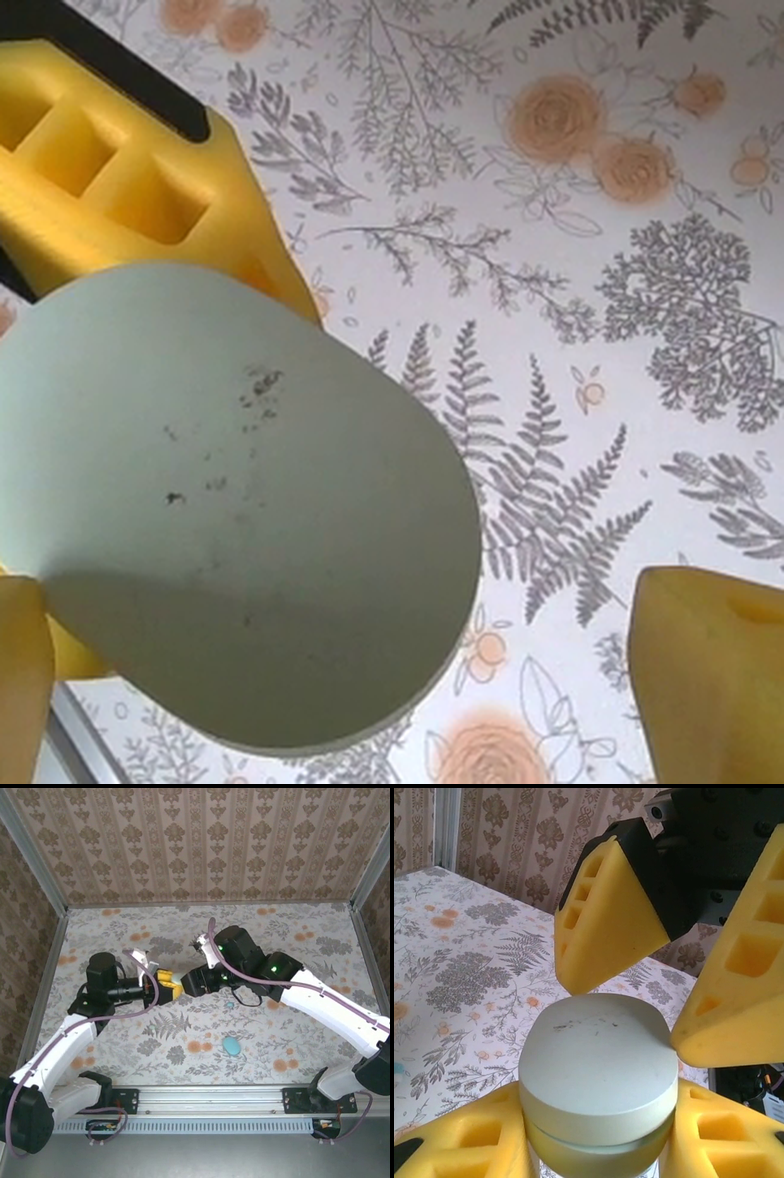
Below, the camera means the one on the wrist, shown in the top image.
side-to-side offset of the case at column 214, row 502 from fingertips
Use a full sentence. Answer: The lateral shift required before the jaws line up with the case at column 214, row 502 is 1.2 cm left.
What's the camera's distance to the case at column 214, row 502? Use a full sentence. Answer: Measured from the camera, the case at column 214, row 502 is 9.1 cm away.
